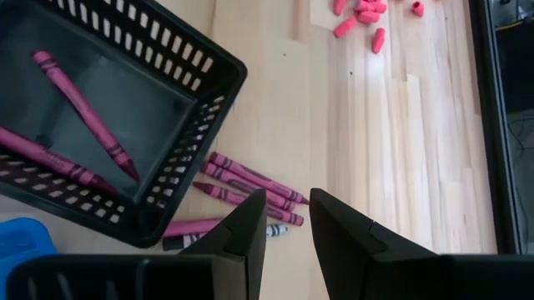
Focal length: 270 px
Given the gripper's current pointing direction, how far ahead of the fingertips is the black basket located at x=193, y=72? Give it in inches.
Around 3 inches forward.
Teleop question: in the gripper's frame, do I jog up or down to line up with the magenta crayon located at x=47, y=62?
Move the gripper up.
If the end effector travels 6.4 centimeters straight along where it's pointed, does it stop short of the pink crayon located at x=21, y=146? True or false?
False.
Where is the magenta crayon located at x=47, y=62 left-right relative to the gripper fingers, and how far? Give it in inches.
Approximately 5 inches left.
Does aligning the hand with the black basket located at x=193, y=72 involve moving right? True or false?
False.
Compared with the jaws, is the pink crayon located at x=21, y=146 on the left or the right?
Left, no doubt.
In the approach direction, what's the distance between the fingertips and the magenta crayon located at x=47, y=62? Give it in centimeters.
7 centimeters ahead.
